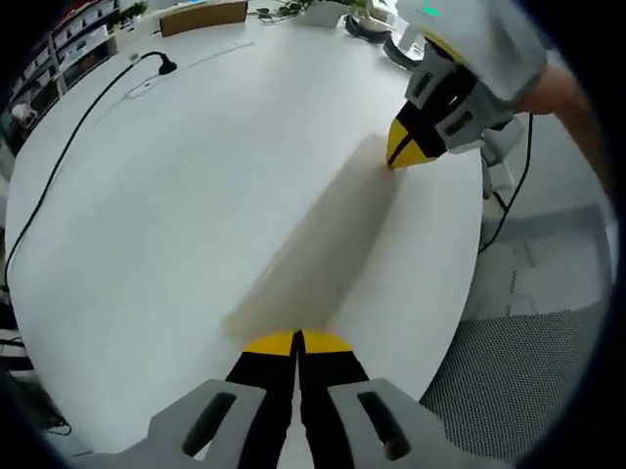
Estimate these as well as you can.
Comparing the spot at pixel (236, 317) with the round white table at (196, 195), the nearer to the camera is the spot at pixel (236, 317).
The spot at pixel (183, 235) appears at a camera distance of 15 cm.
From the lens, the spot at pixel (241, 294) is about 15 cm away.
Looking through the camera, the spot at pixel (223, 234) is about 16 cm away.
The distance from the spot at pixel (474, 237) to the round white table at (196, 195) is 35 cm.
